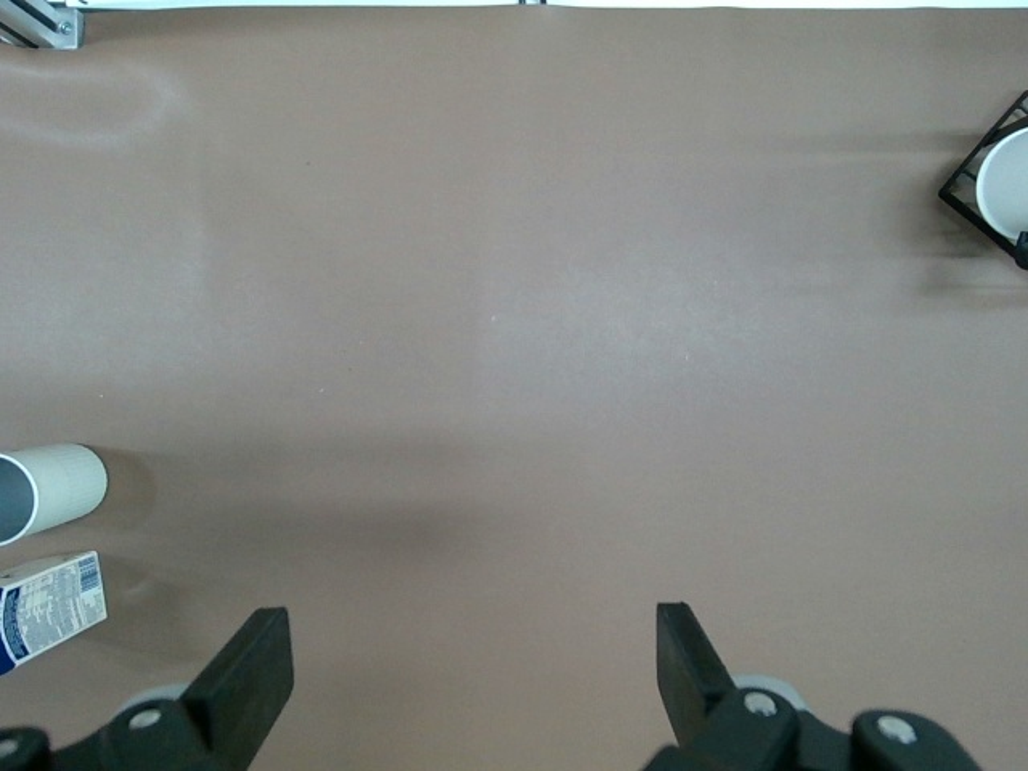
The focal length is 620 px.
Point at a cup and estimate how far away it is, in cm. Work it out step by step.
Position in the image: (47, 489)
Edges: (44, 447), (56, 525)
Size in pixels = √((56 - 44)² + (525 - 447)²) = 79 px
Physical size ≈ 7.4 cm
Distance = focal length · physical size / size in pixels = 620 · 7.4 / 79 = 58.1 cm
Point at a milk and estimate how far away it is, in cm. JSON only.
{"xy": [47, 604], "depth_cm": 56.2}
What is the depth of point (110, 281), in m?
0.62
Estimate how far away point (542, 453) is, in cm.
61.6
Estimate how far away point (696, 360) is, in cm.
60.7
